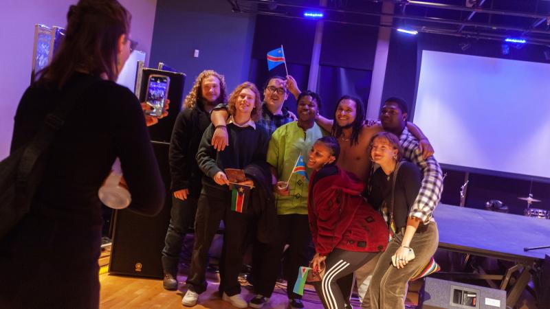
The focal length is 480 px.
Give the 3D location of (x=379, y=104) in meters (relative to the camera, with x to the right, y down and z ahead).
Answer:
(1.78, -0.87, 8.18)

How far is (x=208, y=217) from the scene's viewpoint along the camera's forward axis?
3592 millimetres

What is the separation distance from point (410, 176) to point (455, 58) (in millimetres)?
5634

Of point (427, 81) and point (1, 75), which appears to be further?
point (427, 81)

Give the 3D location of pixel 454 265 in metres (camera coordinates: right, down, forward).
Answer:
(2.02, 1.25, 5.36)

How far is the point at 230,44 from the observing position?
26.3ft

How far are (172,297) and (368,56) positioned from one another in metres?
5.80

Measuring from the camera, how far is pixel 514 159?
7.66 metres

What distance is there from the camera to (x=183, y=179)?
382cm

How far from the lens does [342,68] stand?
832 centimetres

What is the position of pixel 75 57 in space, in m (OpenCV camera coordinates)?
(-0.49, -0.24, 1.17)

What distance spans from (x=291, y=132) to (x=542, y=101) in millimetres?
5635

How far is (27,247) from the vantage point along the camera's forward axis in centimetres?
110

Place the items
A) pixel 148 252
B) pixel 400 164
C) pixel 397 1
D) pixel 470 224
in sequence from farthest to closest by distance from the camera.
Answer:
pixel 397 1 → pixel 470 224 → pixel 148 252 → pixel 400 164

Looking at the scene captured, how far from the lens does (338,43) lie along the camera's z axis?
27.1 ft

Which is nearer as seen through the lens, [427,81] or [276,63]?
[276,63]

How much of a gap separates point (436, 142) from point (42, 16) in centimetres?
590

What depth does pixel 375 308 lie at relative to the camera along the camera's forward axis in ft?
9.46

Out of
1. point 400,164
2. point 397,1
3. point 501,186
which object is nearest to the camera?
point 400,164

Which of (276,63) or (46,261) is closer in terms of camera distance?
(46,261)

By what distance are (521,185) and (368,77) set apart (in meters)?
3.17

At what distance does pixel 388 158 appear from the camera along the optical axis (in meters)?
2.93

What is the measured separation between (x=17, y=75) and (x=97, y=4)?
4373 millimetres
